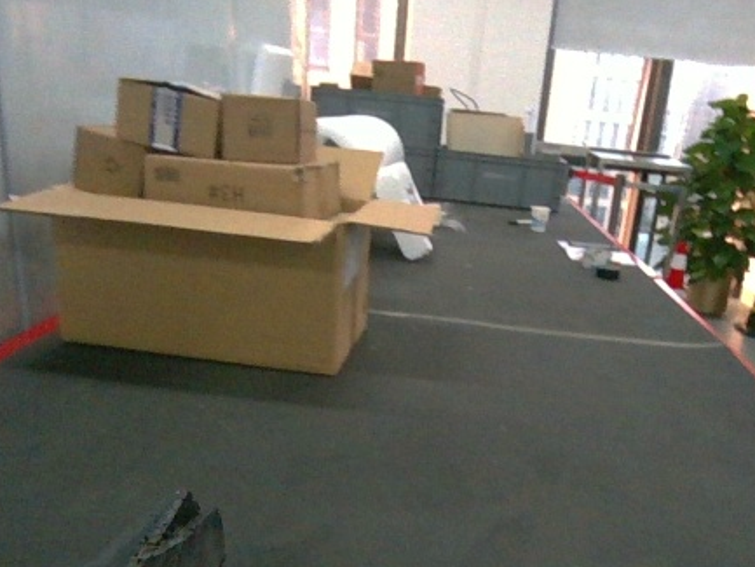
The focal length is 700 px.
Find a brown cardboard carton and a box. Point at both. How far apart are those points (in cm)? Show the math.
Brown cardboard carton: at (108, 161), depth ~ 108.4 cm
Box: at (159, 114), depth ~ 105.7 cm
Difference across the image ~ 11.1 cm
Depth difference = 108.4 - 105.7 = 2.7 cm
Distance = sqrt(difference across the image**2 + depth difference**2) = sqrt(11.1**2 + 2.7**2) = 11.4 cm
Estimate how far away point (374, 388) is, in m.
1.09
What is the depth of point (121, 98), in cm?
106.0
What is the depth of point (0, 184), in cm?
109.7
